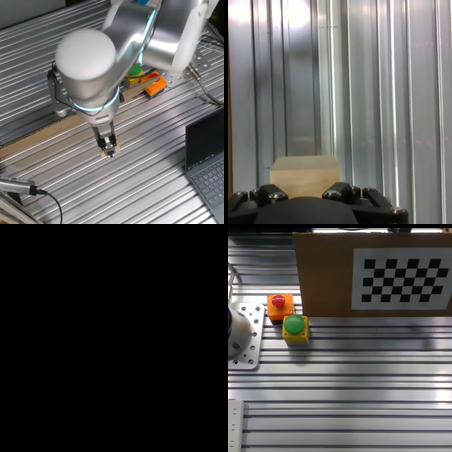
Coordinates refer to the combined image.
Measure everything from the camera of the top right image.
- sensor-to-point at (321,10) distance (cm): 37
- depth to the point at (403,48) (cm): 38
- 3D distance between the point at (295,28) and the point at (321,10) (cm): 4
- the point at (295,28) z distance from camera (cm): 37
